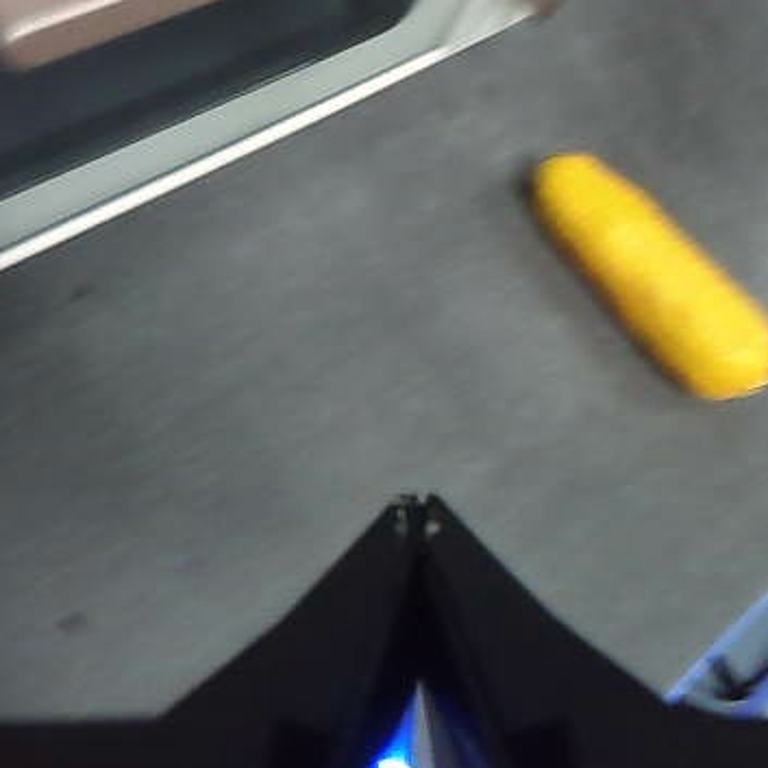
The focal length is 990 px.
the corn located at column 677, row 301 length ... 13.8 cm
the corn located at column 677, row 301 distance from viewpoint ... 42.9 cm
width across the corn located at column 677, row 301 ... 4.7 cm
